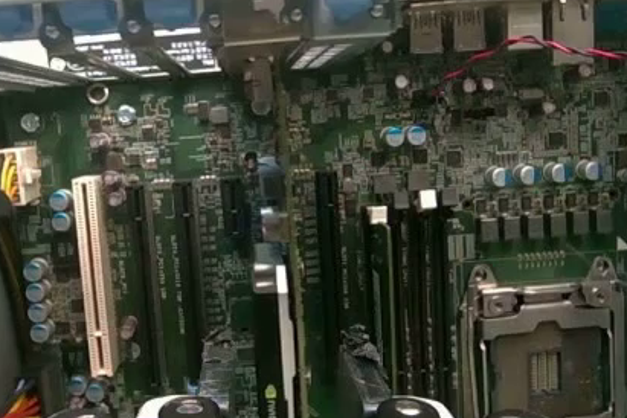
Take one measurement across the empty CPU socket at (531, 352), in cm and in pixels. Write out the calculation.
Actual span ≈ 6.6 cm
Edge pixels: (474, 347), (617, 360)
Span in the image = √((617 − 474)² + (360 − 347)²) = 144 px
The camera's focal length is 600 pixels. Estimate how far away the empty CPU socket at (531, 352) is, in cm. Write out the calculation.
Depth = focal length × actual span / span in the image = 600 × 6.6 / 144 = 27.5 cm
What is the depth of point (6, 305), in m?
0.264
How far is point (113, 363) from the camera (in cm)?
25.9
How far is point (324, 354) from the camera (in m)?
0.270
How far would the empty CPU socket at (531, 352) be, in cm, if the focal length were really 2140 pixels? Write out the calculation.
Depth = focal length × actual span / span in the image = 2140 × 6.6 / 144 = 98.1 cm
